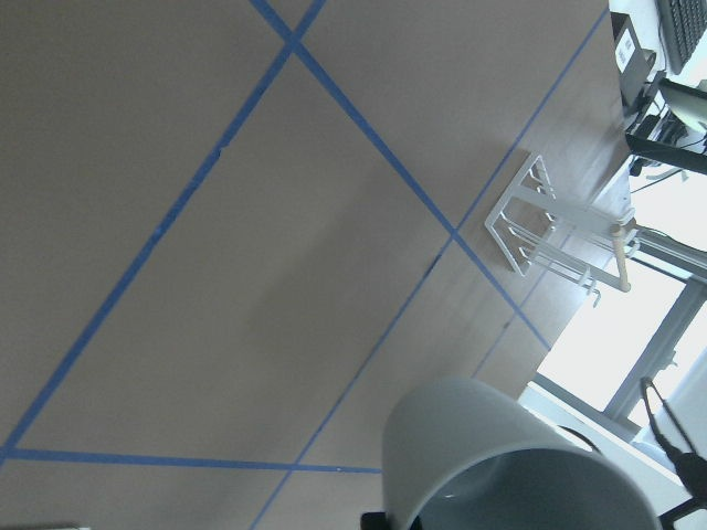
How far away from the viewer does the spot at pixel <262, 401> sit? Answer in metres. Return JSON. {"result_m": 0.616}
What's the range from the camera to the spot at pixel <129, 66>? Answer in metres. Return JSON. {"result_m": 0.362}
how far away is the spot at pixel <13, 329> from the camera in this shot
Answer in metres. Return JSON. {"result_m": 0.388}
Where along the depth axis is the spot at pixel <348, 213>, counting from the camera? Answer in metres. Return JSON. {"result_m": 0.568}
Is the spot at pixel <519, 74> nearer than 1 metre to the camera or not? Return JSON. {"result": true}
